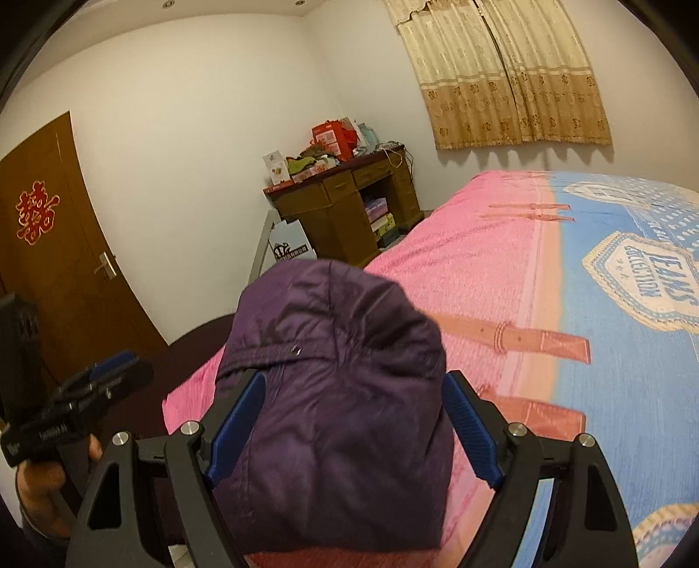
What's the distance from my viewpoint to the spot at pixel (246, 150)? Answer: 1.53 m
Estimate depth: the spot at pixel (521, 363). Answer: 0.25 m
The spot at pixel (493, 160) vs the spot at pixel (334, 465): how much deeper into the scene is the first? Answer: 1.49 m
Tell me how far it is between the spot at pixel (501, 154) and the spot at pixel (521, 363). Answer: 1.97 m
